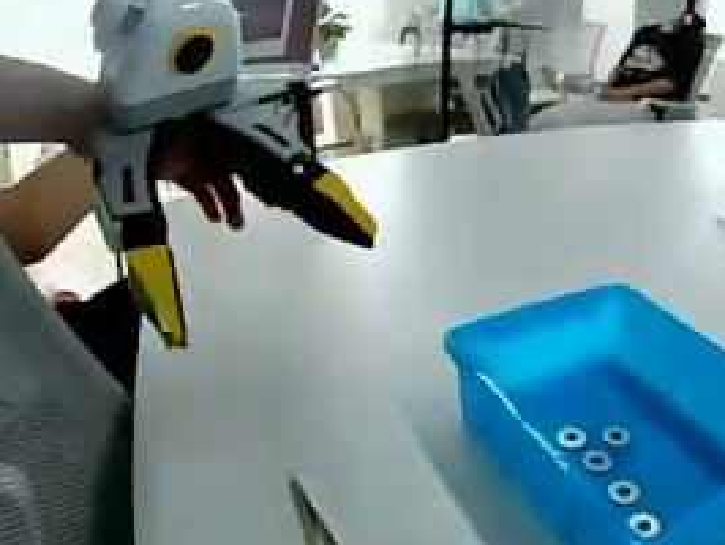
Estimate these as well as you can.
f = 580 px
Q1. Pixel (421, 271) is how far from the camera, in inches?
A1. approx. 19.3 inches

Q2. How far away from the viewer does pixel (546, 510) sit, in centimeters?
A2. approx. 23.0 centimeters

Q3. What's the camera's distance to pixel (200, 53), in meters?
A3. approx. 0.287 meters

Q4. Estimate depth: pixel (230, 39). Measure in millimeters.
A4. approx. 296 millimeters

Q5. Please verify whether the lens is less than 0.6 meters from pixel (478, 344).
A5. yes

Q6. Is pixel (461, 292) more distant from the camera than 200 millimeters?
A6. yes

